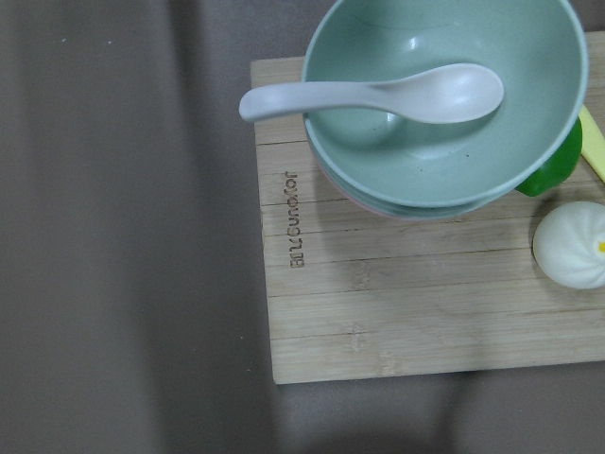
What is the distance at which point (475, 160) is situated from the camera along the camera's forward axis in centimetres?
24.8

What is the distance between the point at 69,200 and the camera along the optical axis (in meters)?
0.336

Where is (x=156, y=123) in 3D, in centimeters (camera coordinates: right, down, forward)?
(-11.3, -7.8, 33.6)

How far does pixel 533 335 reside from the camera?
12.39 inches

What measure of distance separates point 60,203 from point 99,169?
1.57 inches

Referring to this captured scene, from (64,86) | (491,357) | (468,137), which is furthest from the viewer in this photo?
(64,86)

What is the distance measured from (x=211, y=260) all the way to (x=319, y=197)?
95mm

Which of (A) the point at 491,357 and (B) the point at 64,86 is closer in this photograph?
(A) the point at 491,357

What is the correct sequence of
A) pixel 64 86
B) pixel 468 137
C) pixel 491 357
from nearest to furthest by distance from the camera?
pixel 468 137 < pixel 491 357 < pixel 64 86

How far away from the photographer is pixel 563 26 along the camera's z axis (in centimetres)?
20.6

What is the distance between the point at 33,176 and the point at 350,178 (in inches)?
10.33

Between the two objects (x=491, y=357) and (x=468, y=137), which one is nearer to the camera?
(x=468, y=137)

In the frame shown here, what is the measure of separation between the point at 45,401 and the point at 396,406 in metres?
0.267

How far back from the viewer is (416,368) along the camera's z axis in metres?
0.316

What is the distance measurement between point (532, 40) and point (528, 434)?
0.889 ft

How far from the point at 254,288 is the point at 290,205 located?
68mm

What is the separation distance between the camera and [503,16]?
0.233 m

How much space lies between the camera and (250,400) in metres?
0.328

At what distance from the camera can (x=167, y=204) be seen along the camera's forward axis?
334 millimetres

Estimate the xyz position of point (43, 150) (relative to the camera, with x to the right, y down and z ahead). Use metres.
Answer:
(-0.202, -0.058, 0.338)

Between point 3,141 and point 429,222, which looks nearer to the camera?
point 429,222

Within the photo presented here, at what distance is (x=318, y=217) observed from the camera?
319 millimetres

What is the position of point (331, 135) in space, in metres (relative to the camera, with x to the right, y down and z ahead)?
(0.016, -0.051, 0.248)
